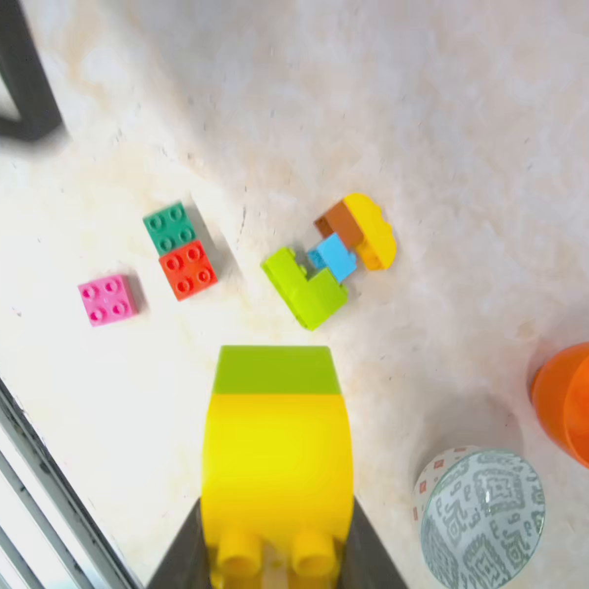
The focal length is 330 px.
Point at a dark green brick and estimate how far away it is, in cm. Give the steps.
Pixel: (168, 226)
Endpoints: (151, 237), (189, 219)
Size in pixels = √((189 - 151)² + (237 - 219)²) = 42 px
Physical size ≈ 3.0 cm
Depth = focal length · physical size / size in pixels = 330 · 3.0 / 42 = 23.6 cm
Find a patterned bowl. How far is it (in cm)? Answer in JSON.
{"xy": [485, 510], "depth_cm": 30.7}
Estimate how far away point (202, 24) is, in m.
0.258
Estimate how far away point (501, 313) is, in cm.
32.1
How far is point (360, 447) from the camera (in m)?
0.305
